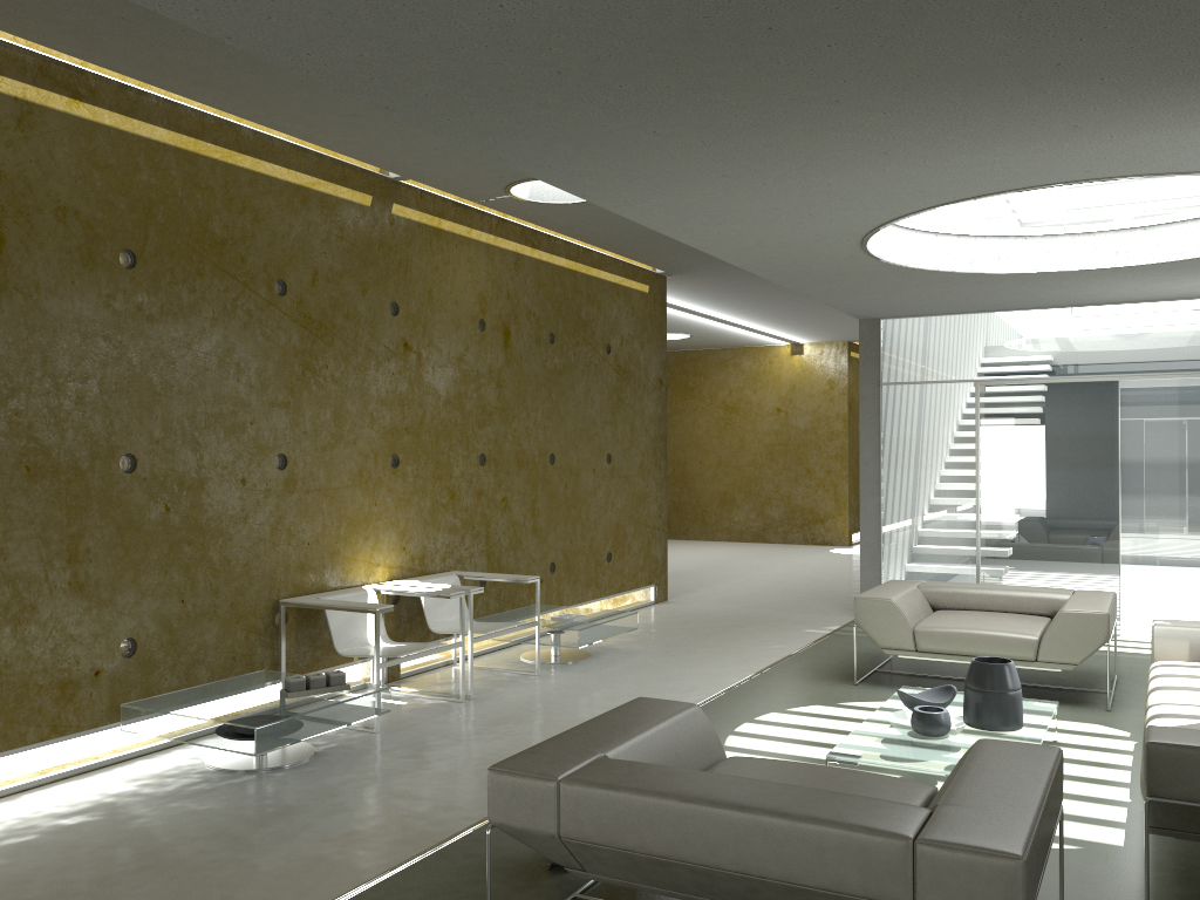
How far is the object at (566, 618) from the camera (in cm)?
744.9
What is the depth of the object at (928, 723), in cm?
476.2
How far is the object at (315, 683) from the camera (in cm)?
520.5
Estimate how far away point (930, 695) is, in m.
5.082
